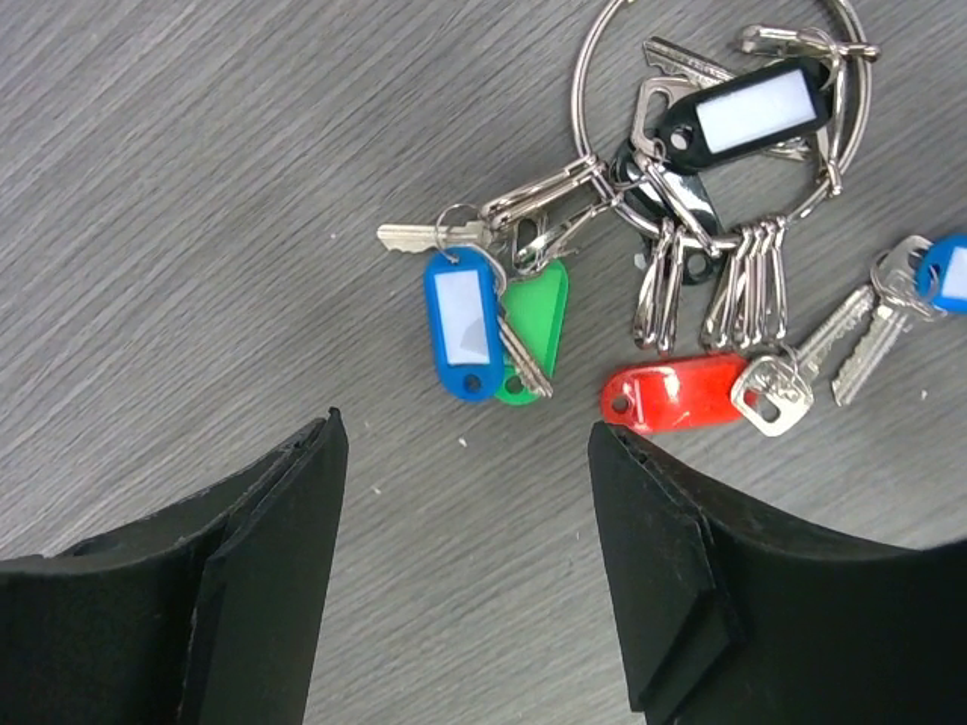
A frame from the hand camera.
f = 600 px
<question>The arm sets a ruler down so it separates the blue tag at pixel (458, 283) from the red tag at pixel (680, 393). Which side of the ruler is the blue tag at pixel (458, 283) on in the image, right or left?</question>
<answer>Left</answer>
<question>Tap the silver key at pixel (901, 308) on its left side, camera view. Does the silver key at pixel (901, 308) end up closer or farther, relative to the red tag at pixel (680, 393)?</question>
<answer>Farther</answer>
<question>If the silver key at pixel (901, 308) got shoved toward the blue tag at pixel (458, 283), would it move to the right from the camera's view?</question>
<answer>No</answer>
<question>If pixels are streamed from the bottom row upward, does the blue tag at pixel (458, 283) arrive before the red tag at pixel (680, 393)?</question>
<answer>No</answer>
